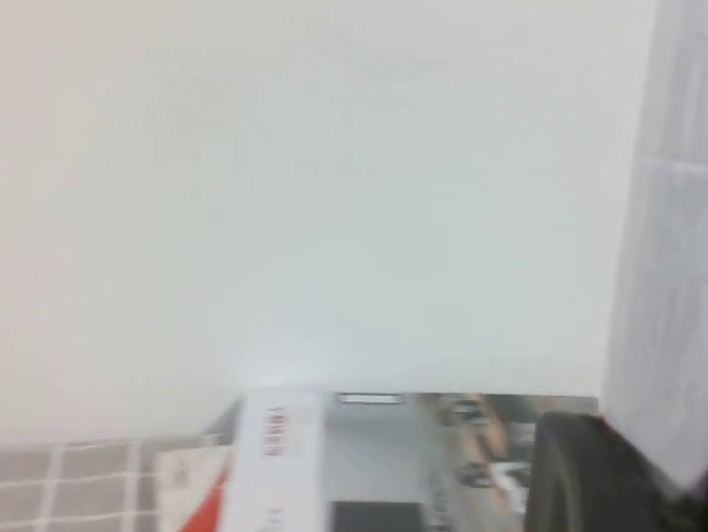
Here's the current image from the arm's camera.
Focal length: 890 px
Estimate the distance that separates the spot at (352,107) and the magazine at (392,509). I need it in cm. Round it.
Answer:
22 centimeters
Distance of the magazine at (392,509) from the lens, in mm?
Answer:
462 millimeters
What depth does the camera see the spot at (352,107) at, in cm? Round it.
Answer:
51 centimeters
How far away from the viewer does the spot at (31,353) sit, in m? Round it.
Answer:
0.54 meters
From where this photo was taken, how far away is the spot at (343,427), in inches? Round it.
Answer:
21 inches
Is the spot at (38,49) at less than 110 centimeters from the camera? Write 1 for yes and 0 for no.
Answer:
1
